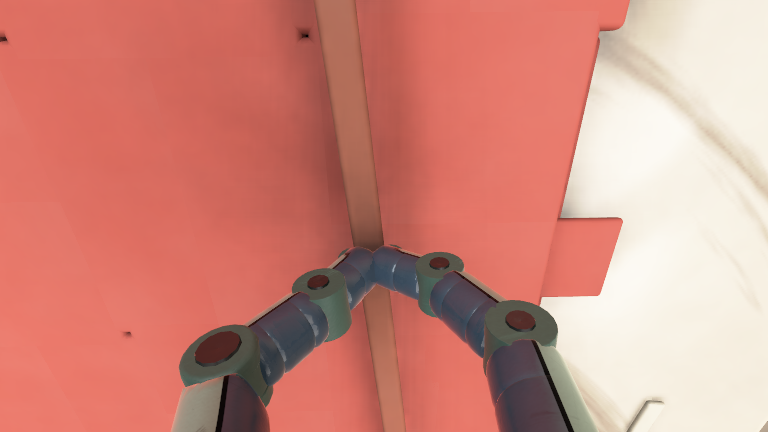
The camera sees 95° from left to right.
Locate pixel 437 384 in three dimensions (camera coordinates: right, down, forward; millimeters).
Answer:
(21, 68, 143)

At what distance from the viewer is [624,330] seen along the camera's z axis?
170 millimetres

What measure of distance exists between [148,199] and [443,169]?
8.8cm

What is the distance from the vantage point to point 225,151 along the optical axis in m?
0.100

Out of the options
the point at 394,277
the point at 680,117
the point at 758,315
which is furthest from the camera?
the point at 758,315

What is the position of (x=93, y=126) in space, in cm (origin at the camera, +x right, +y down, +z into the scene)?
(-7.9, -2.4, 9.7)

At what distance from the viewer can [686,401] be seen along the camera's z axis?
0.633 ft

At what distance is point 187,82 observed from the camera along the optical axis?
9.2cm

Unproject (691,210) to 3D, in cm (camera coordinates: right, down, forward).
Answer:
(12.3, -0.2, 14.2)

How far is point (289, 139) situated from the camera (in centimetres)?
9.9

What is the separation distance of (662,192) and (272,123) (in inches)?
5.76

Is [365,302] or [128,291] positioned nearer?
[365,302]

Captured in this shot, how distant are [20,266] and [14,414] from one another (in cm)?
8.0

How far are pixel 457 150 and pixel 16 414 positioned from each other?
20.5cm

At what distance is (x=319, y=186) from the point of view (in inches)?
4.14

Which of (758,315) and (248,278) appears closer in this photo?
(248,278)

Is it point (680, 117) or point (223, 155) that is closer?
point (223, 155)

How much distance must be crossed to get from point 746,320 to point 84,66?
0.900 feet

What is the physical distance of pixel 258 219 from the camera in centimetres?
11.0

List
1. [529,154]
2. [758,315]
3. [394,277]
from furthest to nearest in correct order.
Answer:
[758,315], [529,154], [394,277]

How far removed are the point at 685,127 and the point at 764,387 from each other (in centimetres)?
16.7

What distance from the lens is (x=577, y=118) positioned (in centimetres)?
9.8

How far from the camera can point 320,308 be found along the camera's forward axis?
0.071m
